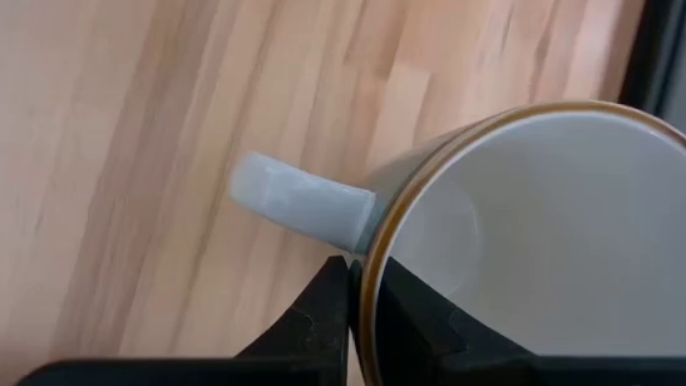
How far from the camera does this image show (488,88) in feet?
0.818

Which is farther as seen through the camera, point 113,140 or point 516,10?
point 516,10

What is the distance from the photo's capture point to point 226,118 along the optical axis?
0.196 metres

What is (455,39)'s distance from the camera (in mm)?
240

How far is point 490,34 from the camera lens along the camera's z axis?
0.817 ft

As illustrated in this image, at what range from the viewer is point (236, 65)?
0.197 metres

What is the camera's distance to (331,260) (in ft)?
0.339

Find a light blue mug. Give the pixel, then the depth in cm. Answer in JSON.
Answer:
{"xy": [554, 226], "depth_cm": 13.3}

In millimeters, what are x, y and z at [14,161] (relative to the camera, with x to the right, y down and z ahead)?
(-139, -14, 165)

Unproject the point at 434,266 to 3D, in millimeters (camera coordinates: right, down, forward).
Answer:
(34, 27, 152)

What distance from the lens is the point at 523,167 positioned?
128 mm

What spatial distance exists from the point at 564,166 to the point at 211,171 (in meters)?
0.147

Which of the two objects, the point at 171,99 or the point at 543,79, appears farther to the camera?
the point at 543,79

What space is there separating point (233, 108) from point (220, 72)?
0.018 metres

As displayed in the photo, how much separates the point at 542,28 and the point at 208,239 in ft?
0.783

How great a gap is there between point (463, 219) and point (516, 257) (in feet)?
0.073

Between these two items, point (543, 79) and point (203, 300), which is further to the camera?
point (543, 79)

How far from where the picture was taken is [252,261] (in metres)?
0.202

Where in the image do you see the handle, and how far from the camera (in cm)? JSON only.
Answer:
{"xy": [297, 206], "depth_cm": 10.5}
